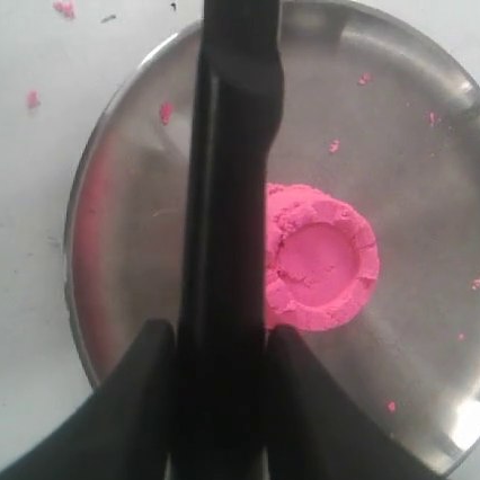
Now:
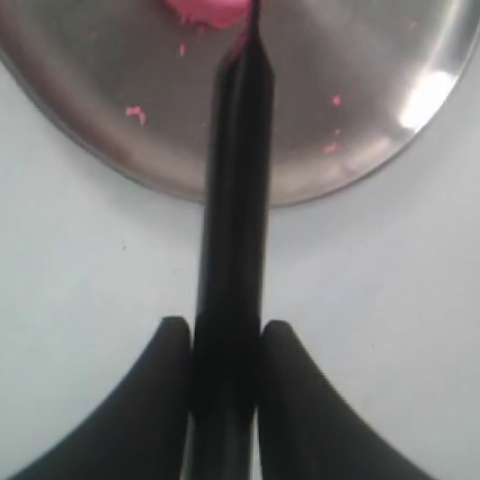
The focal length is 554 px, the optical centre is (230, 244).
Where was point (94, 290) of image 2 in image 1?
out of view
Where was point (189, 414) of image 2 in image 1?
on the gripper
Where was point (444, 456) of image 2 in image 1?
out of view
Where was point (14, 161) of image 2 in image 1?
hidden
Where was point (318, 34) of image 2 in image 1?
[374, 342]
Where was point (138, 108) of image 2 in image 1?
hidden
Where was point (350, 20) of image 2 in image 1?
[404, 331]
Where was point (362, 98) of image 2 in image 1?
[415, 406]
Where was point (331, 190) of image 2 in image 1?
out of view
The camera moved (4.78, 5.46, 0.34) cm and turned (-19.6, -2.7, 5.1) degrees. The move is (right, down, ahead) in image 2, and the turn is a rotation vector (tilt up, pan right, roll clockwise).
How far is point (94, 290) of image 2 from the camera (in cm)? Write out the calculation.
Match in image 1: out of view, so can't triangulate
Depth ≈ 29.7 cm
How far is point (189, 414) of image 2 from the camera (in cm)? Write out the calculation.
Match in image 1: it moves with the camera, so can't triangulate
Depth ≈ 8.2 cm
